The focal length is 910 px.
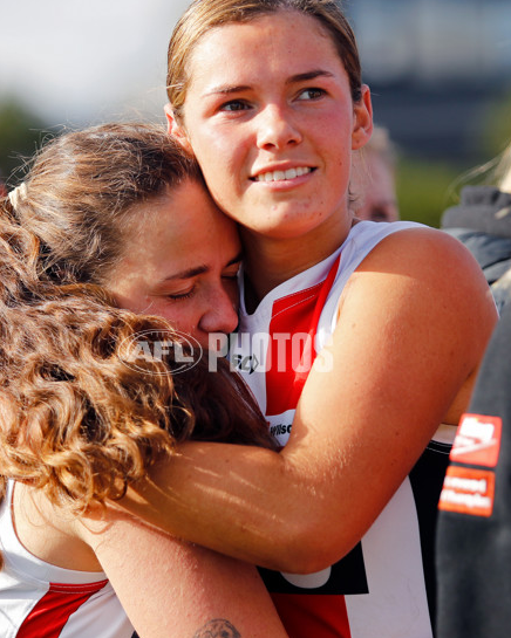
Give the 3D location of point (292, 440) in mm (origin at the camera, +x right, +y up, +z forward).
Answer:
(71, -235, 1757)

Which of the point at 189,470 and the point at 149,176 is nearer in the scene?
the point at 189,470

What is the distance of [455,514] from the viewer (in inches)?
45.6

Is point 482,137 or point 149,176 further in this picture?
point 482,137

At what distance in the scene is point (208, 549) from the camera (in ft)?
5.71

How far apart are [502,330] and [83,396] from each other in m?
0.88

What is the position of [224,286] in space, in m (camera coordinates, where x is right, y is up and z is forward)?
(-0.08, 0.08, 2.27)

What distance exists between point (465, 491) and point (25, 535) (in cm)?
109

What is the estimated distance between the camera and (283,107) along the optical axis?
2.07 meters

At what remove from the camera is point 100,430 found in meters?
1.74

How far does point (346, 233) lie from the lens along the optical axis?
223cm

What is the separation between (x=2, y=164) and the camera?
24674mm

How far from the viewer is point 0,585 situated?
1.92 metres

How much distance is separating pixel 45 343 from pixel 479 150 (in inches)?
1816

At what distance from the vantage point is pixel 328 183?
6.91ft

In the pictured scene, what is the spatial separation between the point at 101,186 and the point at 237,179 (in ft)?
1.02

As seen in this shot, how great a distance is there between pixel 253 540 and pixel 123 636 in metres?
0.44

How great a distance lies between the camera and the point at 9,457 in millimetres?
1817

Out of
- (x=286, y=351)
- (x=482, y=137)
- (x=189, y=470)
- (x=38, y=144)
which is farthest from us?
(x=482, y=137)

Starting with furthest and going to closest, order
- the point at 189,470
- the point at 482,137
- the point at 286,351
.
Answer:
1. the point at 482,137
2. the point at 286,351
3. the point at 189,470

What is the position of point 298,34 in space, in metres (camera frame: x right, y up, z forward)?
(0.10, 0.65, 2.11)

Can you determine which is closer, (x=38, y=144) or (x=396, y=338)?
(x=396, y=338)

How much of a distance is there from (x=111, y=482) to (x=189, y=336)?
488 mm
